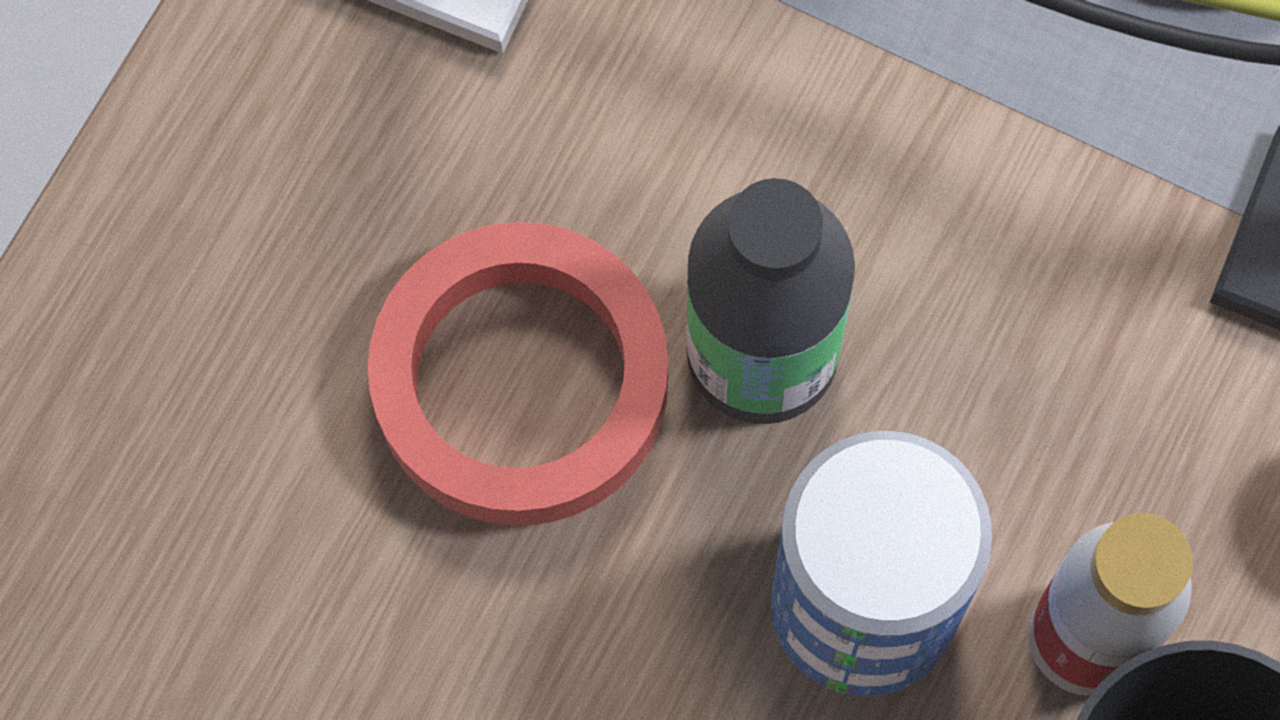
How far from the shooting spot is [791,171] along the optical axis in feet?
3.49

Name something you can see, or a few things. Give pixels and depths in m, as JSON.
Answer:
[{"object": "bottle", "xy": [1111, 600], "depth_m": 0.897}]

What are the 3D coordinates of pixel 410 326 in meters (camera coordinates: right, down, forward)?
(-0.082, -0.012, 1.024)

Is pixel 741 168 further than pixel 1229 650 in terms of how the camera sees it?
Yes

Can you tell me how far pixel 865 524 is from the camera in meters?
0.90

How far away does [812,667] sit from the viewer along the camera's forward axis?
98.7 centimetres

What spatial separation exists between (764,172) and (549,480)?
148 mm

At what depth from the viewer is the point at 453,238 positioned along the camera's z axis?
3.390 ft

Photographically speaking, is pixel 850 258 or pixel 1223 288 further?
pixel 1223 288

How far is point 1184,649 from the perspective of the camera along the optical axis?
0.92 metres

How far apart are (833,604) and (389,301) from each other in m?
0.22

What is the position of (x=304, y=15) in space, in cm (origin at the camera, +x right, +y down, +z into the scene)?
(-12.7, -13.0, 108.4)

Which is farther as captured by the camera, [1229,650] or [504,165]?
[504,165]

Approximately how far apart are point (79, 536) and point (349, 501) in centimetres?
9.7

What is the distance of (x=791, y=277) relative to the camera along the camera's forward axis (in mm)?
916

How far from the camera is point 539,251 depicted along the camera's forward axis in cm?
103.2

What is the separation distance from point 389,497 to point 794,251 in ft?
0.67

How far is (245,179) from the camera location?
3.498 feet
